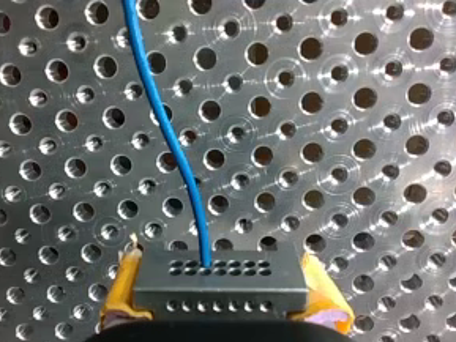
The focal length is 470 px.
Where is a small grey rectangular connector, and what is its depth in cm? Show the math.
Position in the image: (251, 286)
Endpoints: (134, 284), (305, 284)
Size in the image = 305 − 134 = 171 px
True size ≈ 4.0 cm
Distance from the camera = focal length × true size / size in the image = 470 × 4.0 / 171 = 11.0 cm
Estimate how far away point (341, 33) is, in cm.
17.8
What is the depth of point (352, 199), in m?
0.198
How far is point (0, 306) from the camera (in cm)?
23.0
